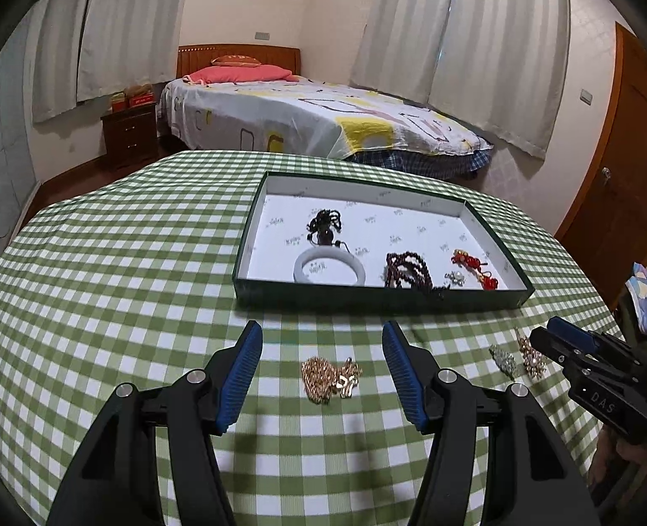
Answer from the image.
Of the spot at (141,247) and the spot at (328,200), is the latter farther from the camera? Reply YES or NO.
YES

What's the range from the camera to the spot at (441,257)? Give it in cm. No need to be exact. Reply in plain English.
Depth: 30 cm.

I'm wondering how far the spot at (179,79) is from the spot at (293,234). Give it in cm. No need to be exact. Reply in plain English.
About 226 cm.

